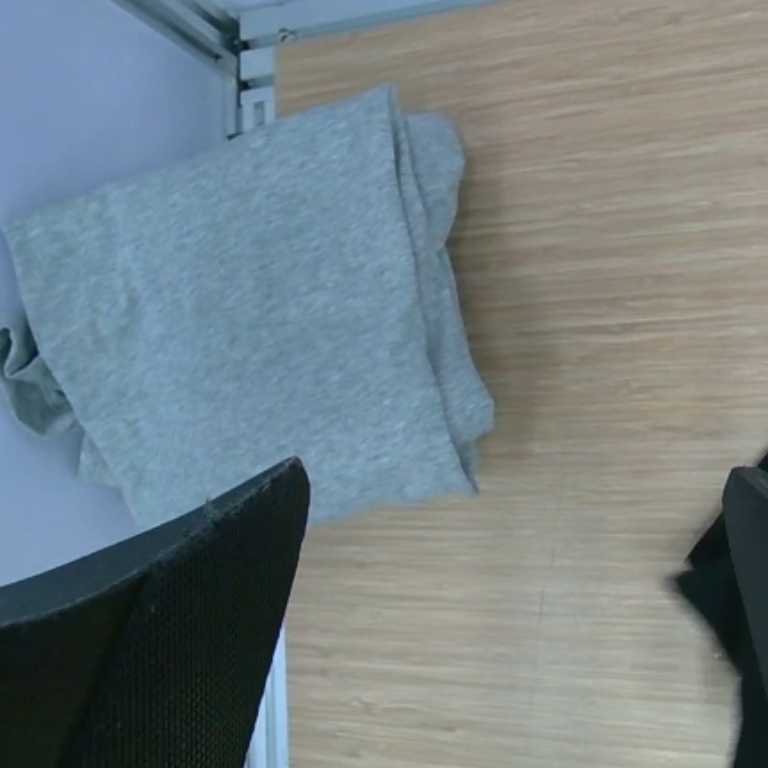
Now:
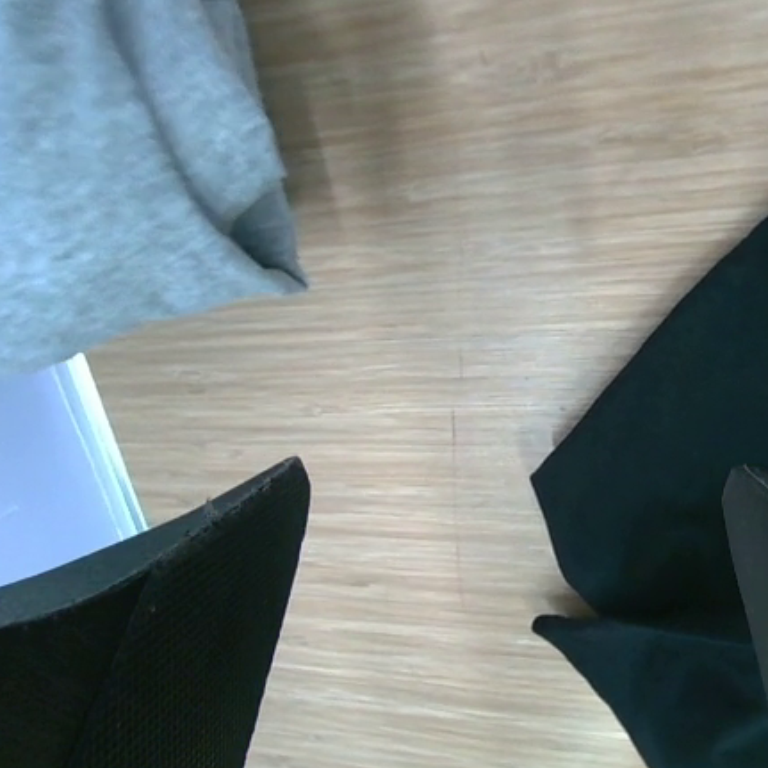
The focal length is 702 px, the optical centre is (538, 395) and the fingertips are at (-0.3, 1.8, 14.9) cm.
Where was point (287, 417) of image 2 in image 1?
[422, 589]
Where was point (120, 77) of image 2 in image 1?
[430, 375]
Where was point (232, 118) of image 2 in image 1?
[477, 398]
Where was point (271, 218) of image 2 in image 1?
[468, 452]
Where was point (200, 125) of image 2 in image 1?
[461, 401]
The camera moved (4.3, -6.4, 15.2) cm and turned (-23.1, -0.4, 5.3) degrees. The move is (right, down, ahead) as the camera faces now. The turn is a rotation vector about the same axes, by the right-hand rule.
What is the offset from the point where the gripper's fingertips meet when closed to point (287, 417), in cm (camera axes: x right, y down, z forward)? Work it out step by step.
Same point in image 1: (422, 589)
Lens distortion: small
Corrected for the turn = (422, 589) rotated by (23.1, 0.4, -5.3) degrees = (435, 310)
Disparity in x = 435 - 287 = 148 px
Pixels from centre = 435 - 538 = -103 px
Depth = (focal length * move right - pixels from centre * move ahead) / disparity = (702 * 4.3 - (-103) * 15.2) / 148 = (3018.6 - (-1565.6)) / 148 = 4584.2 / 148 = 31.0 cm
Right of the camera = (x - centre x) * depth / focal length = (287 - 538) * 31.0 / 702 = -11.1 cm
Down from the camera = (y - centre y) * depth / focal length = (417 - 395) * 31.0 / 702 = 1.0 cm
Offset = (right, down, depth) - fingertips = (-11.1, 1.0, 31.0) - (-0.3, 1.8, 14.9) = (-10.8, -0.8, 16.1) cm
Would closing now pinch that exact spot? no
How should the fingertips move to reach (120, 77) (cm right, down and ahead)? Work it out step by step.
Same point in image 1: (430, 375)
Lens distortion: small
Corrected for the turn = (430, 375) rotated by (23.1, 0.4, -5.3) degrees = (409, 84)
Disparity in x = 409 - 120 = 289 px
Pixels from centre = 409 - 538 = -129 px
Depth = (focal length * move right - pixels from centre * move ahead) / disparity = (702 * 4.3 - (-129) * 15.2) / 289 = (3018.6 - (-1960.8)) / 289 = 4979.4 / 289 = 17.2 cm
Right of the camera ≈ -10.4 cm
Down from the camera ≈ -7.9 cm
Offset = (right, down, depth) - fingertips = (-10.4, -7.9, 17.2) - (-0.3, 1.8, 14.9) = (-10.1, -9.7, 2.3) cm
Would closing now pinch that exact spot? no
